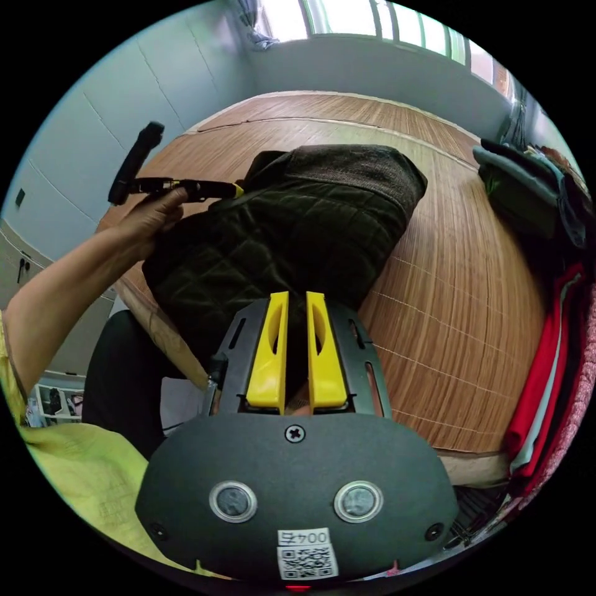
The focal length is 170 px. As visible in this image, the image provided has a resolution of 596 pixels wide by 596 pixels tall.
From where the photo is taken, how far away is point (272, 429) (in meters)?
0.04

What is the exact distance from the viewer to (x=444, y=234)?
0.23m

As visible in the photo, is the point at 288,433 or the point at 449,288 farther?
the point at 449,288

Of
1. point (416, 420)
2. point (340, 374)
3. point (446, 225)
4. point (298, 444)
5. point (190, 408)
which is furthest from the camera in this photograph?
point (190, 408)

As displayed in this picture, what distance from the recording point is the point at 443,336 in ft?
0.62

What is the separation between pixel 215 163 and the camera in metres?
0.38

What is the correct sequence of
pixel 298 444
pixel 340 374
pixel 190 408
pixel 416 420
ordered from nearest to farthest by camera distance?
pixel 298 444, pixel 340 374, pixel 416 420, pixel 190 408

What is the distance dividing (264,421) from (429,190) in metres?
0.47

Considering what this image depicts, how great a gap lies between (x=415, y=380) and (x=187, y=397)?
3.311 ft

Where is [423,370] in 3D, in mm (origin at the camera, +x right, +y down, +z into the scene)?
(161, 86, 179)

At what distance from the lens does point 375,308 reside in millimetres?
212

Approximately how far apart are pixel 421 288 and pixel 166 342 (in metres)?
0.42

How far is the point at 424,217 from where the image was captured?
0.25 m

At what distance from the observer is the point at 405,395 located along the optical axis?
0.17 metres

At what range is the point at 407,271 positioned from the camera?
0.727 feet

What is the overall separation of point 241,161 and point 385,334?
20.40 inches

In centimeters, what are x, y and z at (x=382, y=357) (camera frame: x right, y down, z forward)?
(10.3, 6.5, 19.2)

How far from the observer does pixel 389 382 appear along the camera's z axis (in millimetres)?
182

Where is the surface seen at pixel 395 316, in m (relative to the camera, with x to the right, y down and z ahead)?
(0.127, 0.016, 0.206)

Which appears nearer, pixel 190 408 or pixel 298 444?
pixel 298 444

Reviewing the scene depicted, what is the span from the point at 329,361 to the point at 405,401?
0.18 metres

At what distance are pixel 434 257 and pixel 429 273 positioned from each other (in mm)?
36

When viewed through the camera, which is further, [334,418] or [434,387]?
[434,387]
